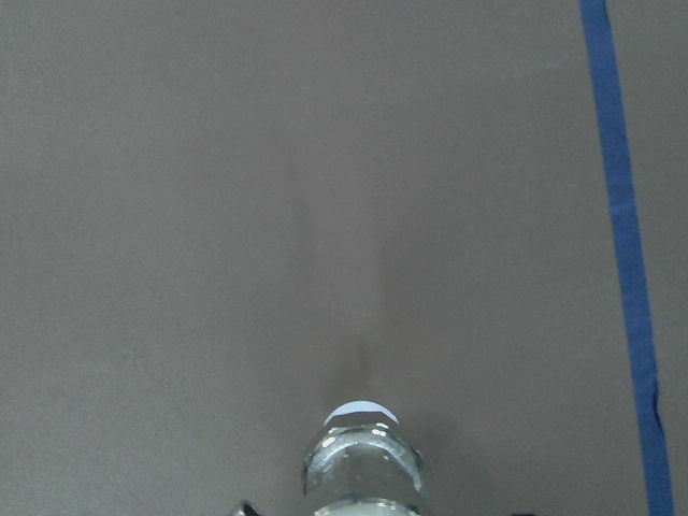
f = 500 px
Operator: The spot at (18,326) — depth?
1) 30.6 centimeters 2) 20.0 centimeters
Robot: 2)
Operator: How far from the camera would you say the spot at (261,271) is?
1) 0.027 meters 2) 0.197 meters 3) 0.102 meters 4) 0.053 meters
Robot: 2)
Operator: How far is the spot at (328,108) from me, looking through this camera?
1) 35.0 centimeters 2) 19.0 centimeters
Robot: 2)
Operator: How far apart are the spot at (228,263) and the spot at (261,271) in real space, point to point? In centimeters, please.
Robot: 1.3 centimeters
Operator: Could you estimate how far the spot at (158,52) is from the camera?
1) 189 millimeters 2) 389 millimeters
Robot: 1)
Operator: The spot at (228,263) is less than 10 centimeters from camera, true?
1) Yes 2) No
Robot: 2)
